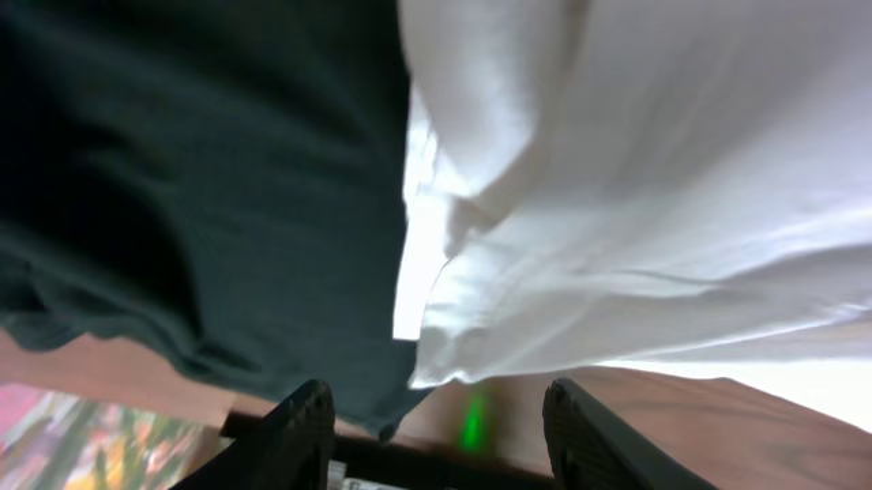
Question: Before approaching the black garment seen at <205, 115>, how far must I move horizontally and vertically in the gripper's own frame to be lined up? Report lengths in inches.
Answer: Left 2.7 in and up 2.0 in

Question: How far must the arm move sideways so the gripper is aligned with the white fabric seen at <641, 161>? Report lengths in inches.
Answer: Right 2.3 in

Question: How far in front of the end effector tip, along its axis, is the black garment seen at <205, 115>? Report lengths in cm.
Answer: About 6.1 cm

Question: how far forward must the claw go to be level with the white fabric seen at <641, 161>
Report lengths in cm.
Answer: About 5.1 cm

